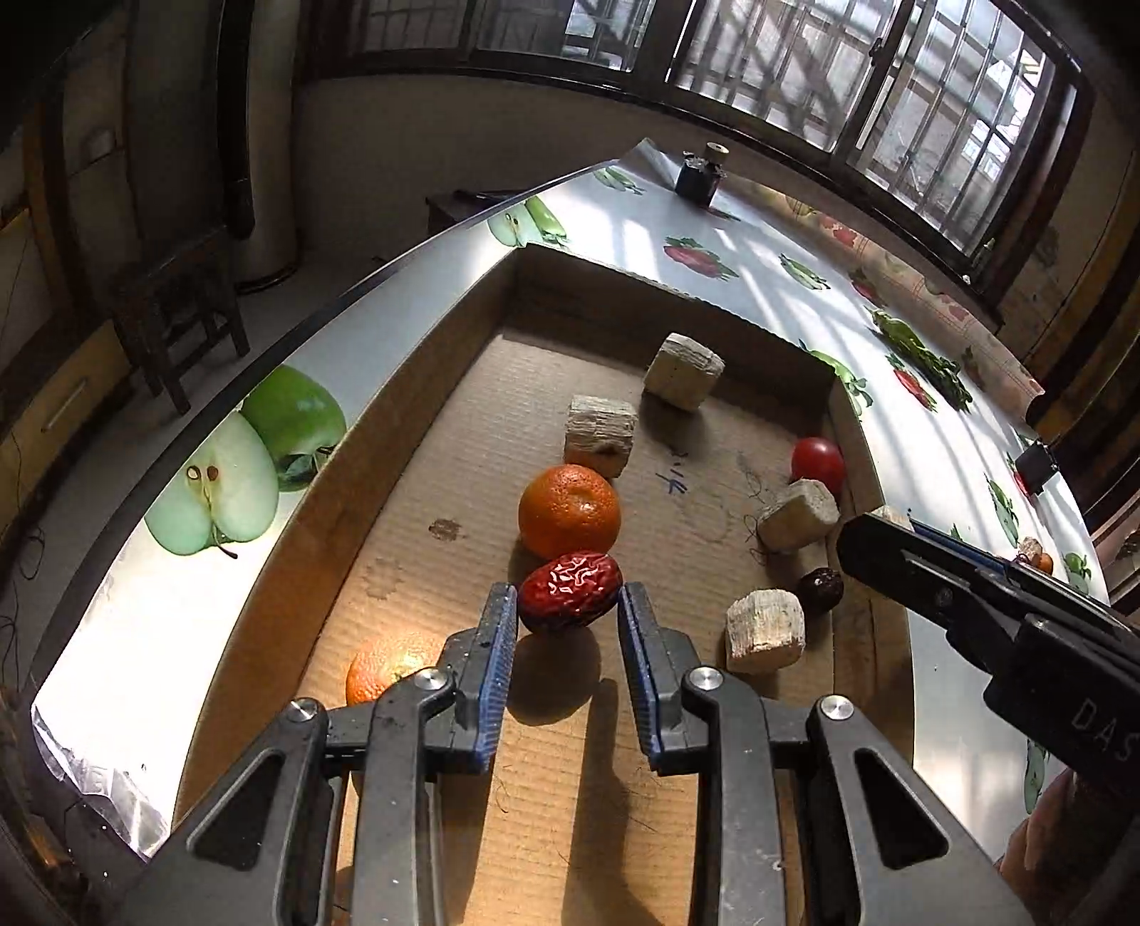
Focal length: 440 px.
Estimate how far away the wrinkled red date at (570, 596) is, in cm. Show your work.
True size ≈ 2.1 cm
Edges: (562, 555), (576, 627)
Size in pixels = √((576 - 562)² + (627 - 555)²) = 73 px
Distance = focal length × true size / size in pixels = 440 × 2.1 / 73 = 12.7 cm
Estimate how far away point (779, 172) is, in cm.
88.2
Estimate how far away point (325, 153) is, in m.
1.117
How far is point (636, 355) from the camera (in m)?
0.228
